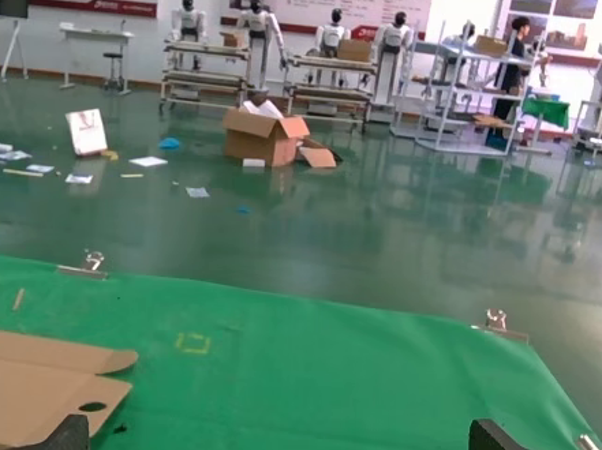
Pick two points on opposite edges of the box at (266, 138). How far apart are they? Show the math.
Physical size ≈ 56.6 cm
Edge pixels: (226, 133), (298, 143)
Size in pixels = sqrt((298 - 226)^2 + (143 - 133)^2) = 73 px
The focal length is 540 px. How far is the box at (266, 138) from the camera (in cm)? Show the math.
Depth = focal length * physical size / size in pixels = 540 * 56.6 / 73 = 418.7 cm
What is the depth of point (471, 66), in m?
4.975
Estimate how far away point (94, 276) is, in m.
0.764
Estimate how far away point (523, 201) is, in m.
3.865
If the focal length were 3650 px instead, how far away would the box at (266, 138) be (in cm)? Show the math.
Depth = focal length * physical size / size in pixels = 3650 * 56.6 / 73 = 2830.0 cm
